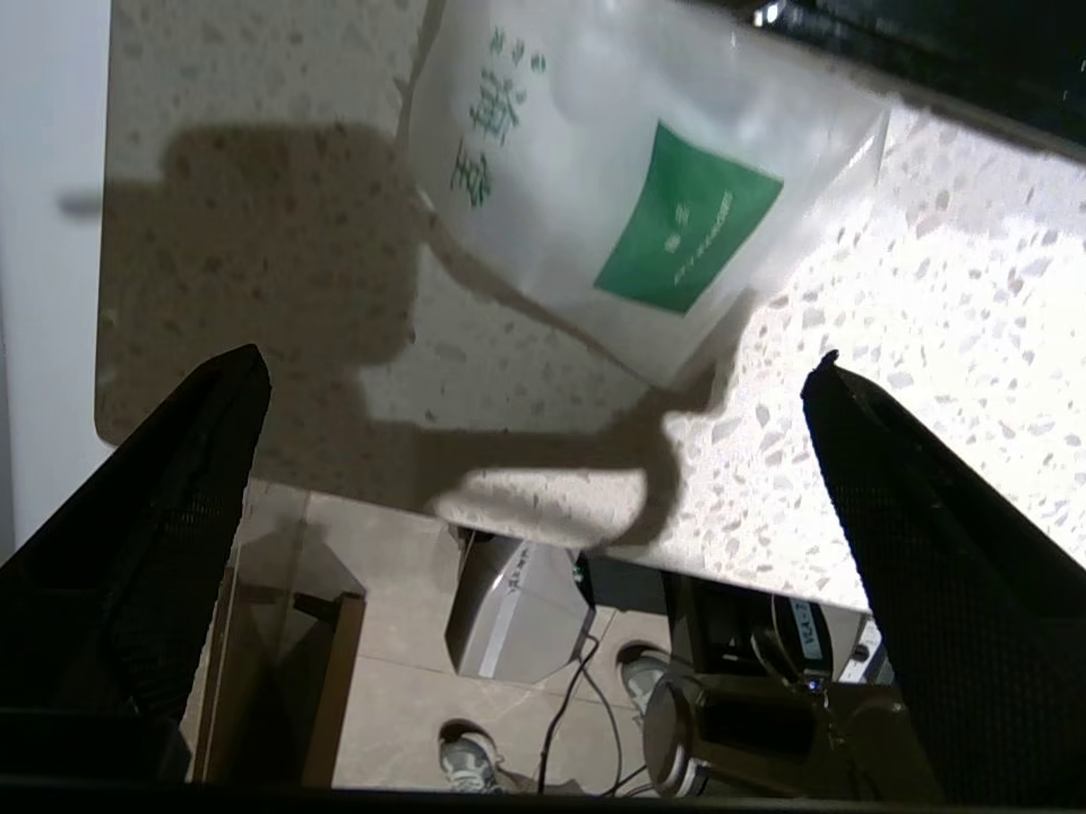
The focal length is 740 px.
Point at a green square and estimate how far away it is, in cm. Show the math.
Pixel: (705, 201)
Edges: (649, 305), (719, 157)
Size in the image = sqrt((719 - 649)^2 + (305 - 157)^2) = 164 px
Physical size ≈ 2.7 cm
Depth = focal length * physical size / size in the image = 740 * 2.7 / 164 = 12.2 cm
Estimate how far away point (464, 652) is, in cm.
106.4
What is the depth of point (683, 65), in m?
0.117
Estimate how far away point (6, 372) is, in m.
0.410
